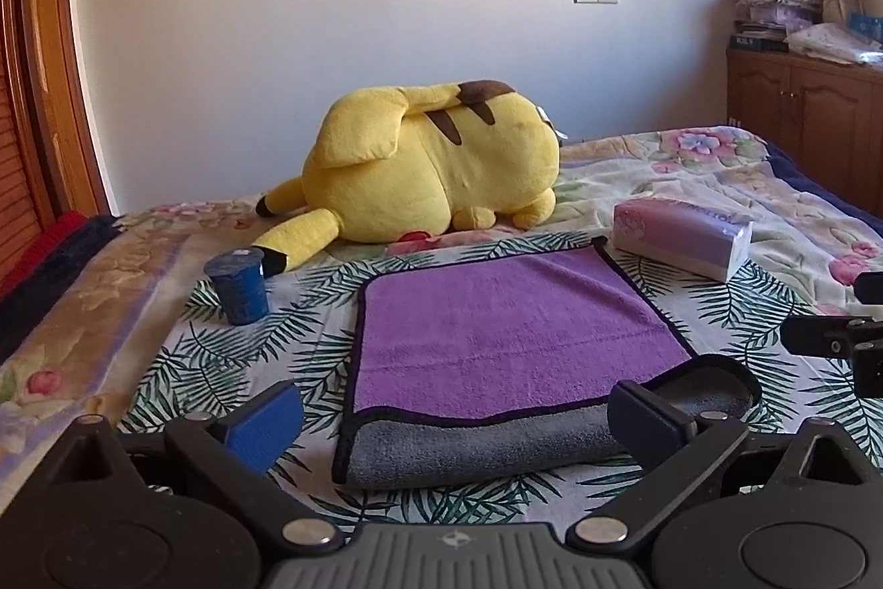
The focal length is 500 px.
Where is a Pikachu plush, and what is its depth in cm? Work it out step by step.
Position in the image: (434, 164)
Endpoints: (389, 86), (415, 234)
Size in the image = sqrt((415 - 389)**2 + (234 - 86)**2) = 150 px
Physical size ~ 21.1 cm
Distance from the camera = focal length * physical size / size in the image = 500 * 21.1 / 150 = 70.3 cm
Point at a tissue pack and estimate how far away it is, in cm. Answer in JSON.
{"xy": [681, 237], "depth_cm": 49.3}
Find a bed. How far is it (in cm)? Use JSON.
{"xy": [807, 203], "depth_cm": 69.1}
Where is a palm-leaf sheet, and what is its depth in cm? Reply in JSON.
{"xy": [241, 363], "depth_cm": 41.4}
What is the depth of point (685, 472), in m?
0.073
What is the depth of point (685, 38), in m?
1.560
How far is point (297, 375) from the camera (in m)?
0.396
